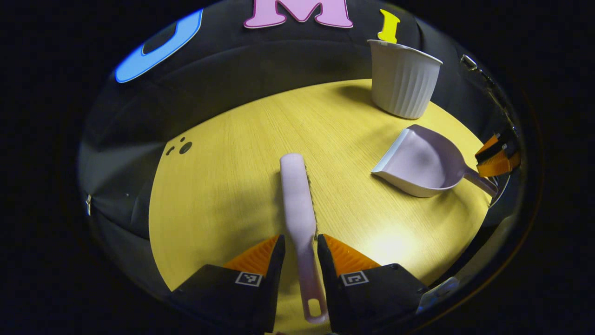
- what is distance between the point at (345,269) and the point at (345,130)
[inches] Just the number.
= 10.5
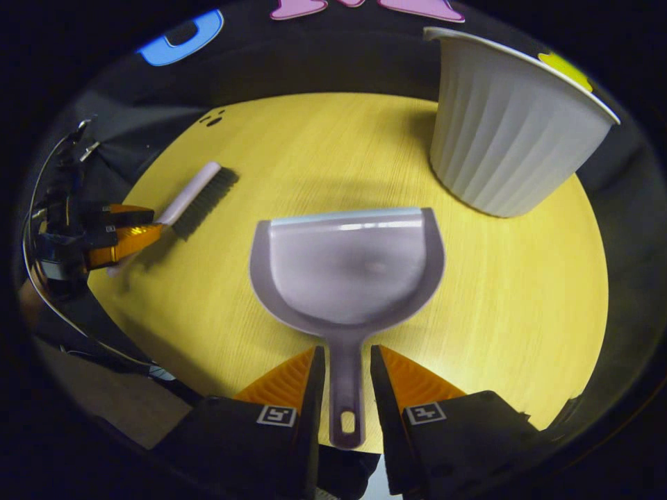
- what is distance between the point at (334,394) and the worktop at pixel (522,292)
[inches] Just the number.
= 9.0
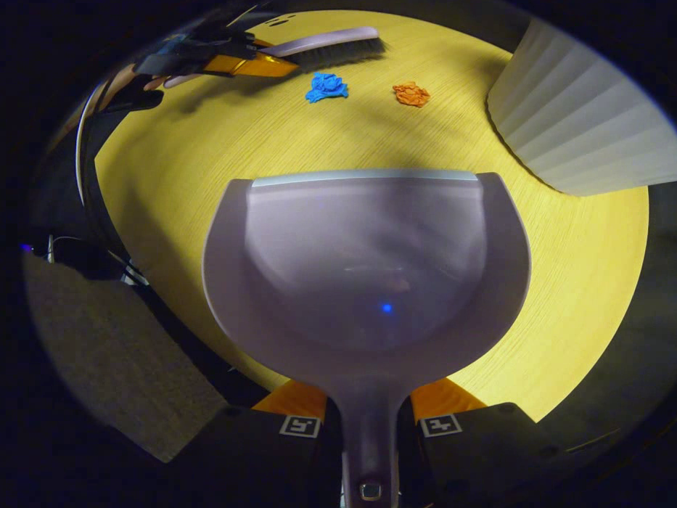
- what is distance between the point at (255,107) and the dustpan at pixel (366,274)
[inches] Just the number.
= 10.6
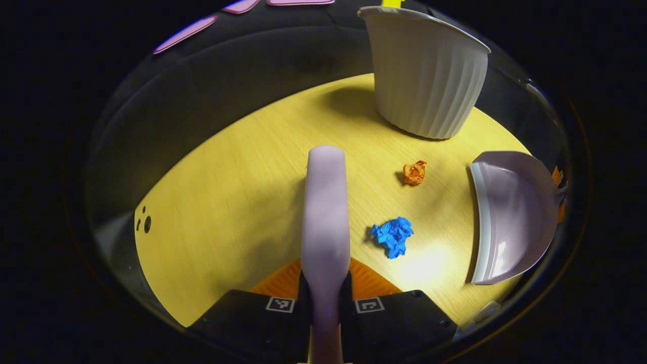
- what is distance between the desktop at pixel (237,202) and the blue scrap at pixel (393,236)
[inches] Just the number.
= 7.9
